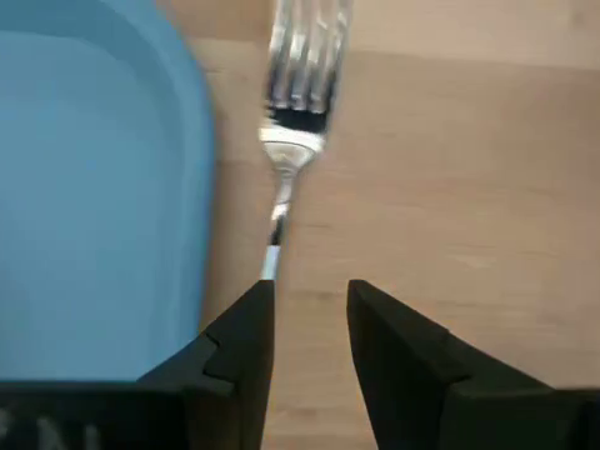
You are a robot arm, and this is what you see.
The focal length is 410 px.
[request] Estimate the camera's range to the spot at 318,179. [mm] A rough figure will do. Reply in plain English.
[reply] Seen from the camera, the spot at 318,179 lies at a depth of 159 millimetres.
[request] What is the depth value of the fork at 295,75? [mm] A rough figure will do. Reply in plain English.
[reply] Looking through the camera, the fork at 295,75 is about 155 millimetres away.
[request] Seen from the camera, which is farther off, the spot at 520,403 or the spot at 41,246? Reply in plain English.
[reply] Measured from the camera, the farther of the spot at 520,403 and the spot at 41,246 is the spot at 41,246.
